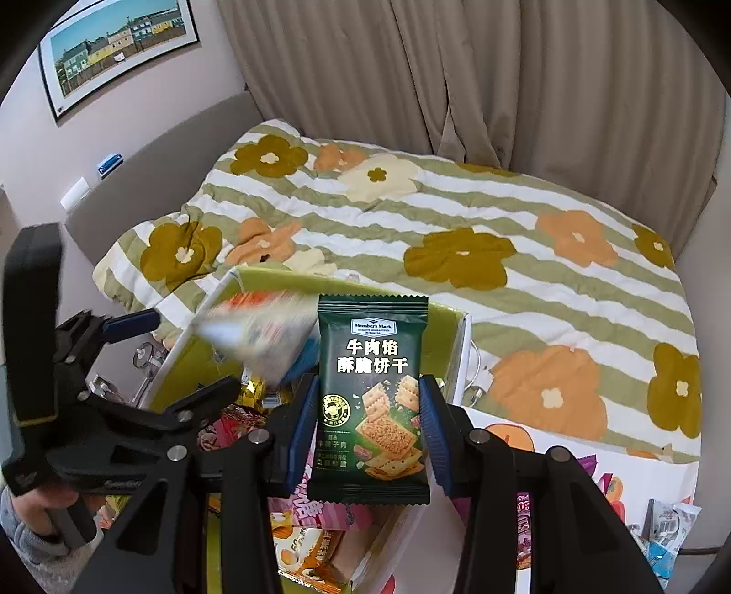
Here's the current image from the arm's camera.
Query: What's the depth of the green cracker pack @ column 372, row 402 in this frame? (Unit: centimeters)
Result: 10.8
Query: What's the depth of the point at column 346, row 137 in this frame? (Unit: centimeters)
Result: 108.2
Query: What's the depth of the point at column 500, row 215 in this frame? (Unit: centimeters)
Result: 68.8
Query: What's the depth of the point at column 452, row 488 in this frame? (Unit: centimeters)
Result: 6.2
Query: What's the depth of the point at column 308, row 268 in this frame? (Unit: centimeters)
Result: 66.7
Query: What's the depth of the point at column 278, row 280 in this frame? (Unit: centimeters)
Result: 25.6
